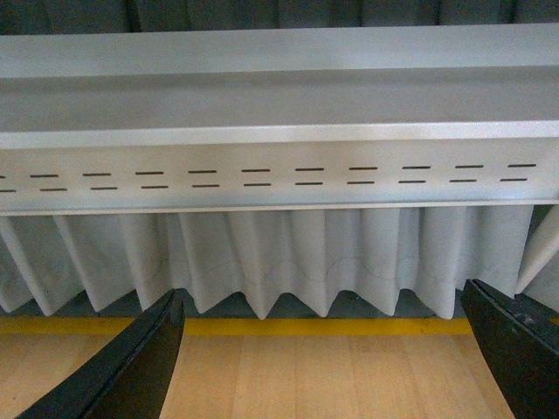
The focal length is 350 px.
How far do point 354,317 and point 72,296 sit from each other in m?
0.657

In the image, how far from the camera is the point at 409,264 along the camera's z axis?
2.615 feet

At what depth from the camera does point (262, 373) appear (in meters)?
0.707

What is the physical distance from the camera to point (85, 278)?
769 millimetres

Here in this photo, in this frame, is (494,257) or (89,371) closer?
(89,371)

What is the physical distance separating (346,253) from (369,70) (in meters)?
0.384

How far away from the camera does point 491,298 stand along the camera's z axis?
0.087 metres

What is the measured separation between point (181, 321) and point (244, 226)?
0.612m

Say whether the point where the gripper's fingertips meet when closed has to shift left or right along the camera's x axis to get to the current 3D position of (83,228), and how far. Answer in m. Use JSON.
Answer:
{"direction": "left", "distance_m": 0.430}

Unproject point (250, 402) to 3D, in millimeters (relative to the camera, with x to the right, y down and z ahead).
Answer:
(-57, 362, 661)

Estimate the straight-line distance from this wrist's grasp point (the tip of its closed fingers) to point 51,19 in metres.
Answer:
0.677

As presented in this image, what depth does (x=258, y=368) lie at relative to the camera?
2.345ft

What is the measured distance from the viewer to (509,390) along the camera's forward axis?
8.2 cm

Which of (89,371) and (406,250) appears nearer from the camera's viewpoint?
(89,371)

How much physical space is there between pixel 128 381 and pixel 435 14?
2.221ft

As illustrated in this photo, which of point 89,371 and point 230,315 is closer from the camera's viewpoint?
point 89,371

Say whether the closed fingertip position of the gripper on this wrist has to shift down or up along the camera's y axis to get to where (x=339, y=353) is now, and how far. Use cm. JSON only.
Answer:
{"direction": "down", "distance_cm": 27.4}

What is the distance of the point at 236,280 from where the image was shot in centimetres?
81.5

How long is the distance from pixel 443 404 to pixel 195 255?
0.566m

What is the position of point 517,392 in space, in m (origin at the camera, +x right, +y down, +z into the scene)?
(0.055, 0.041, 0.079)

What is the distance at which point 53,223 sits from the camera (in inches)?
30.45

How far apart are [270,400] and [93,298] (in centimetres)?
44.4

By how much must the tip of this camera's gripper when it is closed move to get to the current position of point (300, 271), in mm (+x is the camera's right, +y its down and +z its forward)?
(38, 111, 701)

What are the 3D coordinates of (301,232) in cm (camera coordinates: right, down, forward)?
(4.6, 4.0, 73.1)

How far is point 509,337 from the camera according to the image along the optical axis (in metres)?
0.080
